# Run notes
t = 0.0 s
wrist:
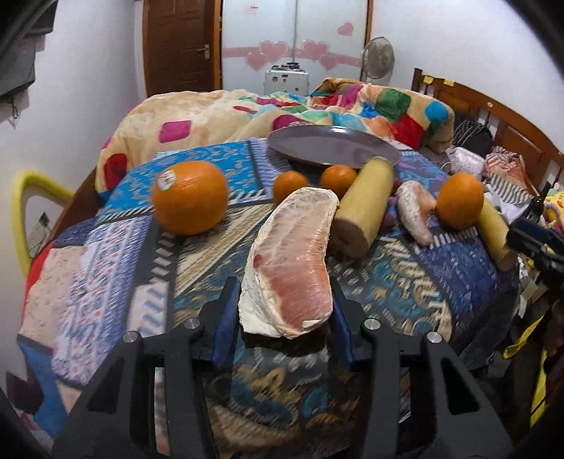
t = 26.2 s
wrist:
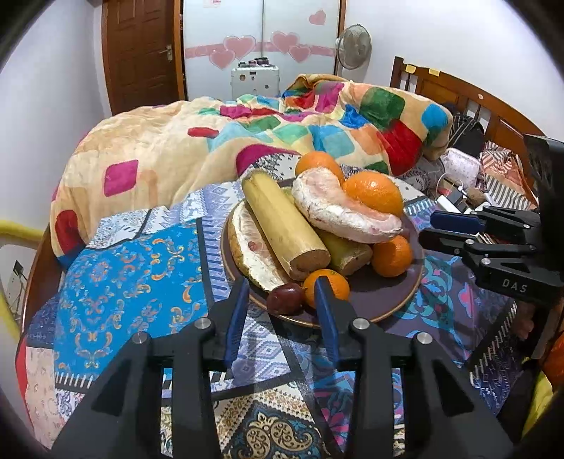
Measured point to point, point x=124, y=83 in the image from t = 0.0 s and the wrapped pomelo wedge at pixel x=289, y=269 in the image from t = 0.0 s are 259.7 centimetres apart.
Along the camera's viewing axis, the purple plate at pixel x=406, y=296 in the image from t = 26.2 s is 14.2 centimetres out.
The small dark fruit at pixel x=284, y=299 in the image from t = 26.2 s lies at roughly 13.5 centimetres from the camera.
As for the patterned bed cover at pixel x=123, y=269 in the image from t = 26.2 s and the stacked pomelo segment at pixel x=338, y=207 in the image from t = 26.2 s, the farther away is the patterned bed cover.
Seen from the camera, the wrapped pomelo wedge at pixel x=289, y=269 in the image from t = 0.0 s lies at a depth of 11.1 centimetres.
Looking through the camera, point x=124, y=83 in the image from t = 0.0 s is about 141.6 centimetres away.
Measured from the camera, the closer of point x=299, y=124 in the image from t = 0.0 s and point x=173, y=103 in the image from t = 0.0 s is point x=299, y=124 in the image from t = 0.0 s.
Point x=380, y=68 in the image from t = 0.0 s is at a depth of 133.3 centimetres.
